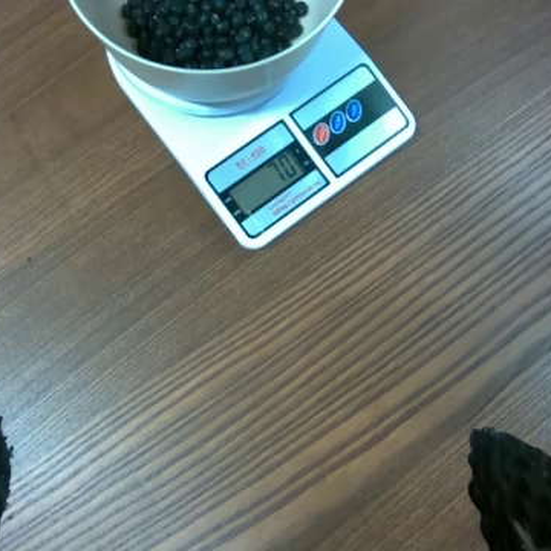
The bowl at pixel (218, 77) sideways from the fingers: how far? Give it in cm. Around 1.7 centimeters left.
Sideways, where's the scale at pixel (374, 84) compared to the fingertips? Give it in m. Approximately 0.085 meters right.
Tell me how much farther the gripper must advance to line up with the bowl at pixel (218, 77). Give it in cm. Approx. 20.7 centimeters.
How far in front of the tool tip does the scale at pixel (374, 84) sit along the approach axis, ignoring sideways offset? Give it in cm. Around 29.7 centimeters to go.
